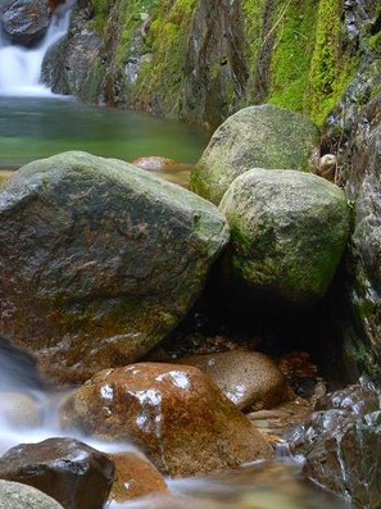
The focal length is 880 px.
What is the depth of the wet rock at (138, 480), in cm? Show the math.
Edges: (110, 490), (168, 490)
Real size ≈ 29.0 cm
Apparent size = 168 − 110 = 58 px
Depth = focal length × real size / apparent size = 880 × 29.0 / 58 = 440.0 cm
